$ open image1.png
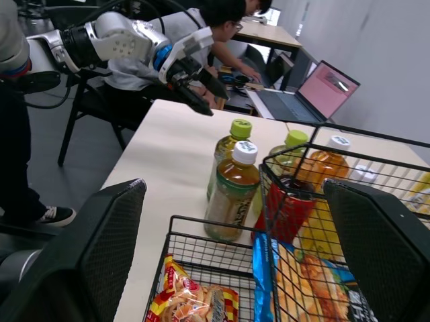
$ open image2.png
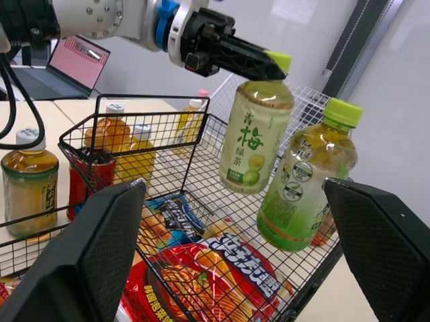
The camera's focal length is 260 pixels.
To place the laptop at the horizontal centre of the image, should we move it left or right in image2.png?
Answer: right
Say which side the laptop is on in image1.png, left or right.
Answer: right
